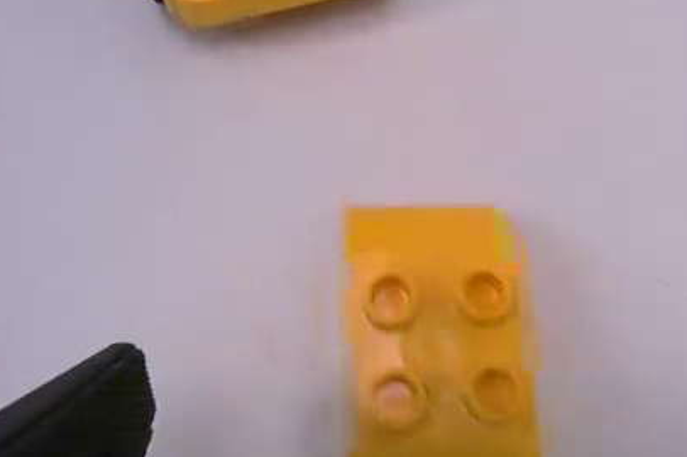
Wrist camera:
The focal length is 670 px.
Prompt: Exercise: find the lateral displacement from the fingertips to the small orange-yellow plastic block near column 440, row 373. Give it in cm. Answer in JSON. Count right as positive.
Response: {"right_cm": -0.1}

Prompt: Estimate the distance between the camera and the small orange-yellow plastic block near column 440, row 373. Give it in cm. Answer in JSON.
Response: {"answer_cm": 10.2}

